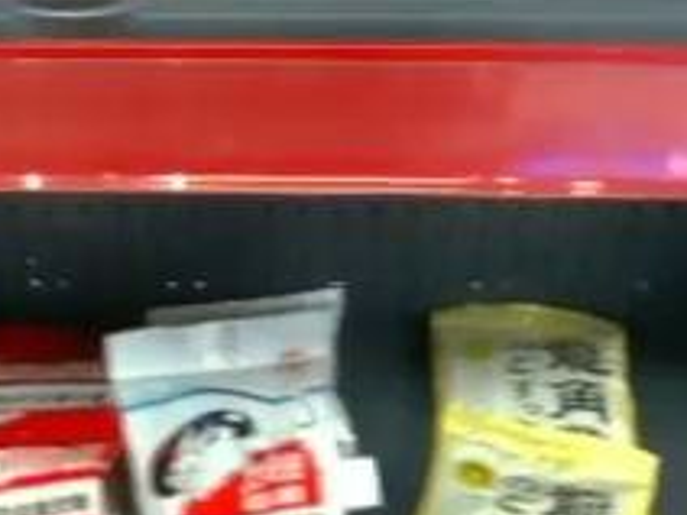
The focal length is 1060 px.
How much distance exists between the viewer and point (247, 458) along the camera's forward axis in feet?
2.085

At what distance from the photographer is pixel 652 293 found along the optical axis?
0.775m

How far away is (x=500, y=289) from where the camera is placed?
2.535 ft

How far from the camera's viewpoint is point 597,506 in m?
0.645

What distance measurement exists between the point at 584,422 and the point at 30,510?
1.163ft

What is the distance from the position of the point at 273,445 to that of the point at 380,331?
157 millimetres

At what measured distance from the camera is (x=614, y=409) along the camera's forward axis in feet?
2.303

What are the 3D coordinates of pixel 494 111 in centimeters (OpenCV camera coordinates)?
(3.9, -3.8, 29.1)

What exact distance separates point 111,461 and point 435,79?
42.0cm

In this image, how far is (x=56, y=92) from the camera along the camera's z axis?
284mm

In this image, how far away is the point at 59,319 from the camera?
2.543ft

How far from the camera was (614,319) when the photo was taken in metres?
0.786

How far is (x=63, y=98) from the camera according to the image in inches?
11.22

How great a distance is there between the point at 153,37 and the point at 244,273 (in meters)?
0.485

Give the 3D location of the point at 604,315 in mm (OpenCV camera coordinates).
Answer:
(188, 45, 785)

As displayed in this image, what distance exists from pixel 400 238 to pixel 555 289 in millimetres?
121

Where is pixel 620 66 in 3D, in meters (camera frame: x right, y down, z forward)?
(0.072, -0.049, 0.289)
